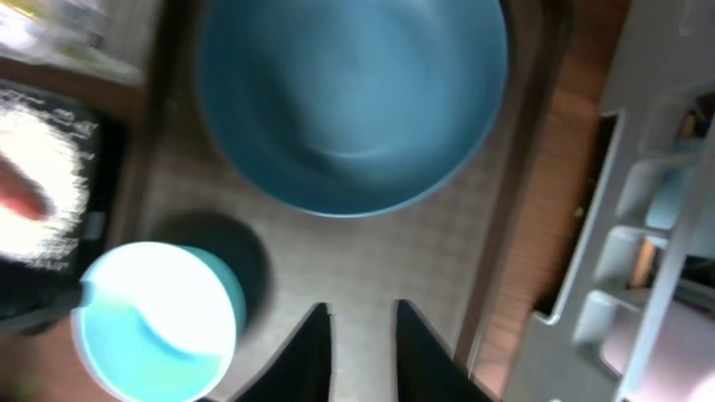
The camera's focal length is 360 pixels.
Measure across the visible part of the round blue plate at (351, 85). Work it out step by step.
Actual size ~ 19.2 cm
Edge pixels: (201, 108), (498, 108)
Apparent size = 498 - 201 = 297 px
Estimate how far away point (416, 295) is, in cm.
28.0
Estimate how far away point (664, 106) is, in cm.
20.3
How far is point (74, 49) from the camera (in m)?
0.229
